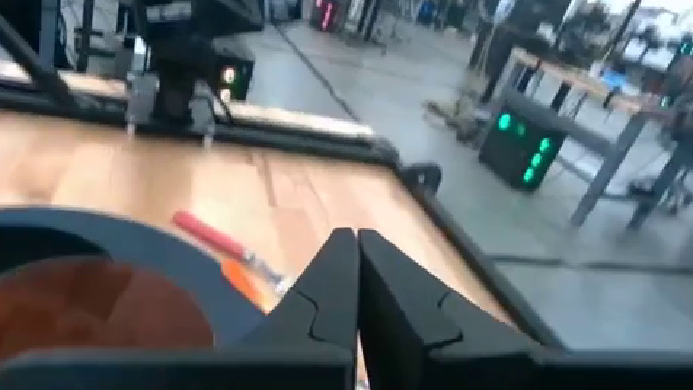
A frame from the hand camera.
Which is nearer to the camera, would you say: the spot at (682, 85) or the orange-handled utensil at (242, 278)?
The orange-handled utensil at (242, 278).
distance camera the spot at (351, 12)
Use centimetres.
409.7 cm.
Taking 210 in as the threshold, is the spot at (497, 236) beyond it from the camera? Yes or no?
No.
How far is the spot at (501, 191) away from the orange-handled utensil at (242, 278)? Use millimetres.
2388 mm.
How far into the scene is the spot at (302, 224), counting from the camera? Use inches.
20.9 in.
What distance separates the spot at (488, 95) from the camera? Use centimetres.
336.7 cm.
